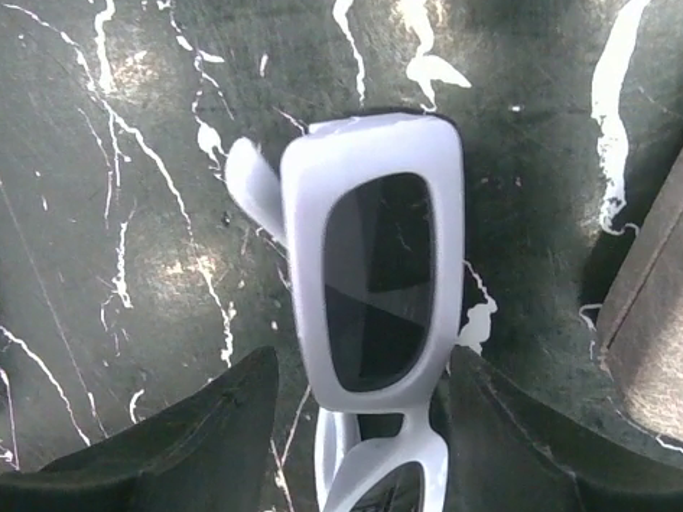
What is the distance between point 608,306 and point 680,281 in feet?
0.097

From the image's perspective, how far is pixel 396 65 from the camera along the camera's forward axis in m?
0.125

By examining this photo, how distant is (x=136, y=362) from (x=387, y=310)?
85 mm

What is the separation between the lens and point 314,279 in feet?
0.372

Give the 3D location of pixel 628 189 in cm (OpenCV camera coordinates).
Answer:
(6.3, -1.5, 12.2)

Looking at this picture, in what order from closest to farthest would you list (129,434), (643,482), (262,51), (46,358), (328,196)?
(643,482) < (129,434) < (328,196) < (262,51) < (46,358)

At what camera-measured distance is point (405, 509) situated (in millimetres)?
159

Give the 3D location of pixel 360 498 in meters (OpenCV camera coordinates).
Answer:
(0.005, 0.061, 0.139)

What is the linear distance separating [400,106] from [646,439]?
0.354 ft

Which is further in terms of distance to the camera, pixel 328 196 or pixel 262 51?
pixel 262 51

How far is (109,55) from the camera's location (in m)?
0.142

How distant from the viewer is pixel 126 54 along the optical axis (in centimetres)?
14.0

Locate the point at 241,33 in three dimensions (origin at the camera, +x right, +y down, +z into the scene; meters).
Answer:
(-0.022, -0.050, 0.131)

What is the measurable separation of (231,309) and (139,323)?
0.032 meters

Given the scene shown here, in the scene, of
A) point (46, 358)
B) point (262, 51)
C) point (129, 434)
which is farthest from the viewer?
point (46, 358)

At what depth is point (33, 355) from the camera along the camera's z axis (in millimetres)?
189

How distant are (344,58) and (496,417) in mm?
83

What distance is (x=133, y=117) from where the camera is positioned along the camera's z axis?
146 millimetres

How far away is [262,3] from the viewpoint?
128mm

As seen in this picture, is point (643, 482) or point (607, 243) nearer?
point (643, 482)

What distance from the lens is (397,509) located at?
0.157m

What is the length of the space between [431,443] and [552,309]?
4.8 centimetres
